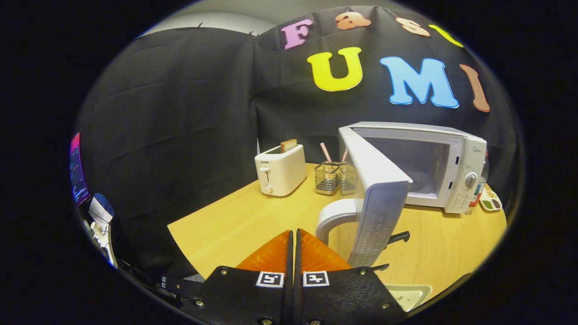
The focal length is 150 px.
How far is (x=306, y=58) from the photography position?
2.339 ft

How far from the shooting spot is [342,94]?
2.236 feet

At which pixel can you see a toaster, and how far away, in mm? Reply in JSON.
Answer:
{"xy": [280, 170], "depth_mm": 499}

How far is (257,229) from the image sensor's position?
0.368m

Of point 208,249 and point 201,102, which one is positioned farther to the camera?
point 201,102

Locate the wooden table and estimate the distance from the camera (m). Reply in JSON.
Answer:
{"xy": [236, 221], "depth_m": 0.413}

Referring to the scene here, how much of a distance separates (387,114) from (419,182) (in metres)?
0.410

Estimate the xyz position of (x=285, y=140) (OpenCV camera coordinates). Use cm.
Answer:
(-2.1, -15.9, 95.7)

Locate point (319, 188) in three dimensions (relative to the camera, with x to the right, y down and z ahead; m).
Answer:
(0.105, 0.105, 0.523)

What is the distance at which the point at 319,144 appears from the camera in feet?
2.752

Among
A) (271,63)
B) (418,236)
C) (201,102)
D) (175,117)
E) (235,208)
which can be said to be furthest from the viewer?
(271,63)

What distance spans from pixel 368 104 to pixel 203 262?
0.902 meters

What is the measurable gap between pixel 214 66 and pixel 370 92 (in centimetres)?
90.9

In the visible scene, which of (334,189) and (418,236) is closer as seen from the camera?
(418,236)

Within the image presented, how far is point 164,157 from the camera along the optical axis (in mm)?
604

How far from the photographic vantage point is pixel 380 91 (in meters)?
0.560

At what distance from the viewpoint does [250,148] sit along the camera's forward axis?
40.32 inches

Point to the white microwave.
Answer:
(444,164)

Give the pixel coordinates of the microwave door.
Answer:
(374, 192)

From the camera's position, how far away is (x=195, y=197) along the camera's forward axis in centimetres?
75.1

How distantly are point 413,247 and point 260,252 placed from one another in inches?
12.35
